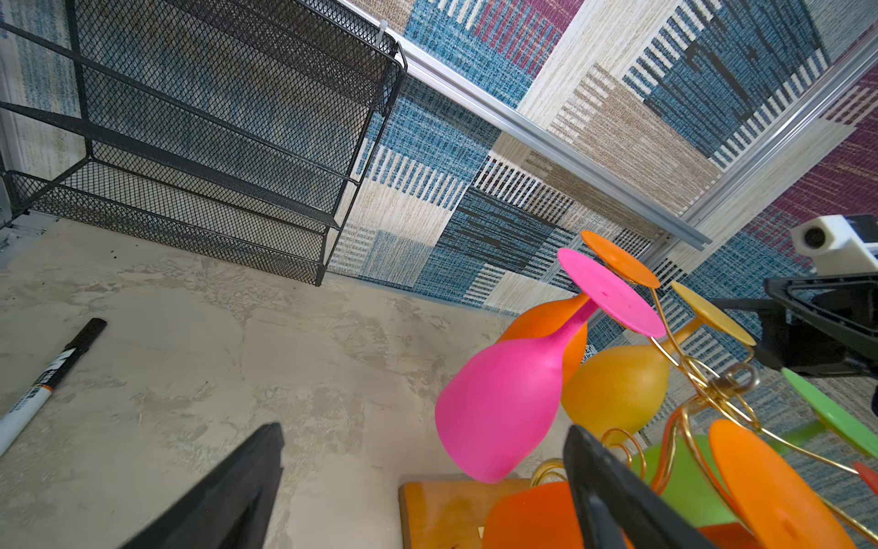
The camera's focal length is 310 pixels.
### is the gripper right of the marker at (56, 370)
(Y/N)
Y

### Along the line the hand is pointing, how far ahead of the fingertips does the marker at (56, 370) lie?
Approximately 167 mm

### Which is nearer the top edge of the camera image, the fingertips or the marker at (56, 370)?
The marker at (56, 370)

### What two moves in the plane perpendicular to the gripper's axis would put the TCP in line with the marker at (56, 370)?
Left: 354 mm, down: 133 mm

